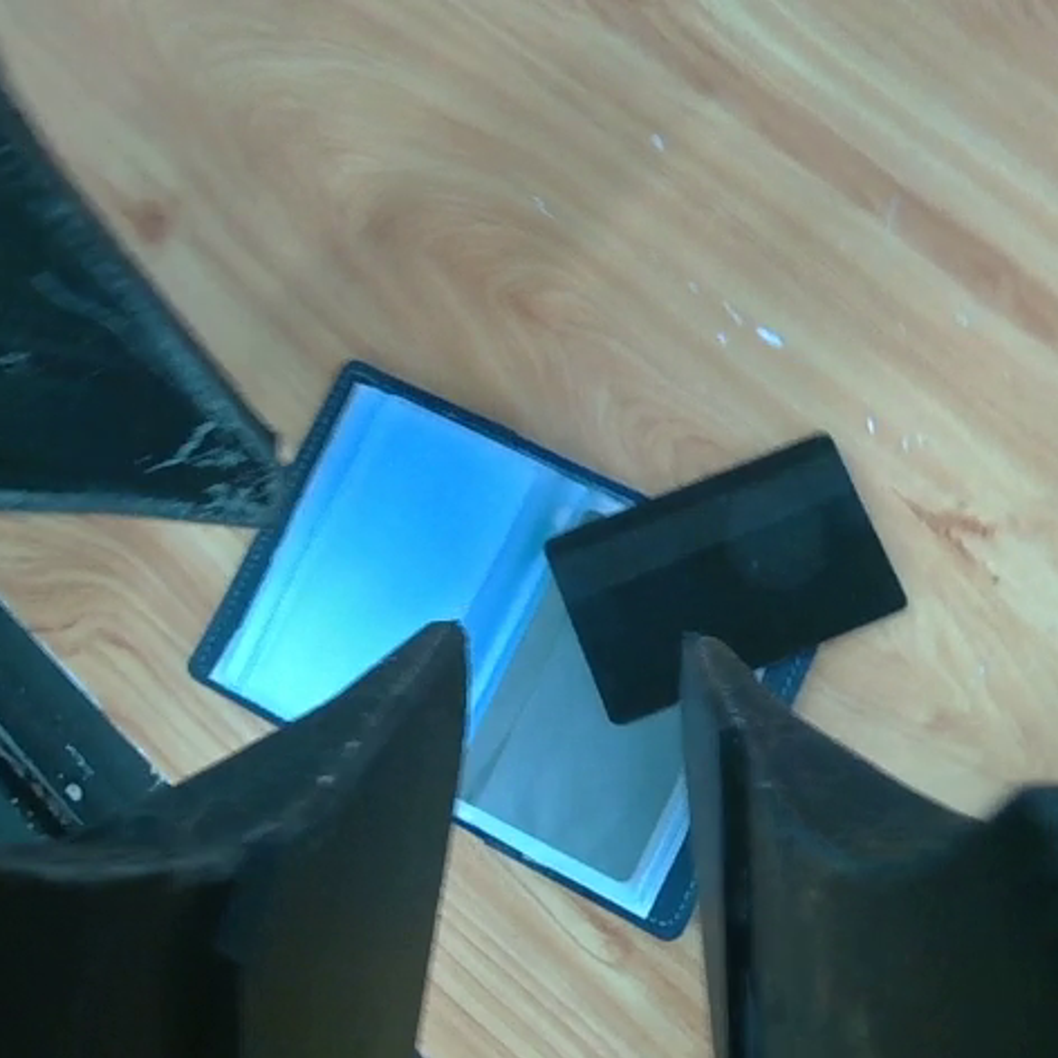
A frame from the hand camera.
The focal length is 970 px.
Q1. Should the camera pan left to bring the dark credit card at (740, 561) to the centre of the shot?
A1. No

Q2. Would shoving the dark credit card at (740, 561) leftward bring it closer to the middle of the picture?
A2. Yes

